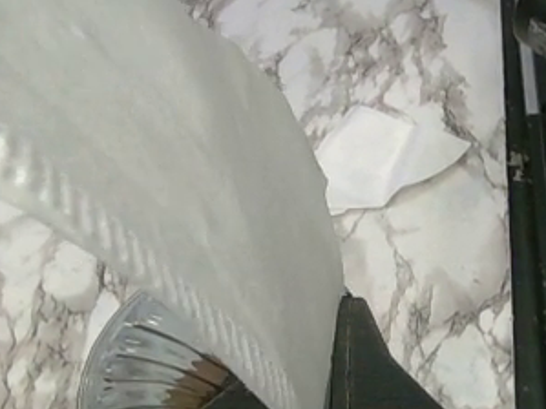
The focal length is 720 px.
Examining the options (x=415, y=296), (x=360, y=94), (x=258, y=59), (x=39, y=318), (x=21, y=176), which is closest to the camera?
(x=21, y=176)

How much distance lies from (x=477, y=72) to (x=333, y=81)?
127mm

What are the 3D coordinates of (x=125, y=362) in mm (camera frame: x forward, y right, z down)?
(286, -57, 62)

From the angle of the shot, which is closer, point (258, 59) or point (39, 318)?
point (39, 318)

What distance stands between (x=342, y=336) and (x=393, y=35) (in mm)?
577

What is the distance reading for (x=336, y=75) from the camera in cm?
64.2

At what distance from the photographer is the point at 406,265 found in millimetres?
504

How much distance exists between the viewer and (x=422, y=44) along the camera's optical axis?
0.642 m

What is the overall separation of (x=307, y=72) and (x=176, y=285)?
1.948 ft

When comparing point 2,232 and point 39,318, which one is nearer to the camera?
point 39,318

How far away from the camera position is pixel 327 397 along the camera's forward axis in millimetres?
95

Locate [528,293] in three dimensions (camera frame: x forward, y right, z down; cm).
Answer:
(46.9, 17.4, 6.0)

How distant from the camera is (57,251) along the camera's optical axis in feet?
1.950

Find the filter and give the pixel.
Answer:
(59, 106)

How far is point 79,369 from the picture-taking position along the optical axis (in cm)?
52.0

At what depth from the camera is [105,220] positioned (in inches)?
2.84

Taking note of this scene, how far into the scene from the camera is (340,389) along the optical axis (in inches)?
3.73

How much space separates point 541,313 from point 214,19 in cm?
44.5
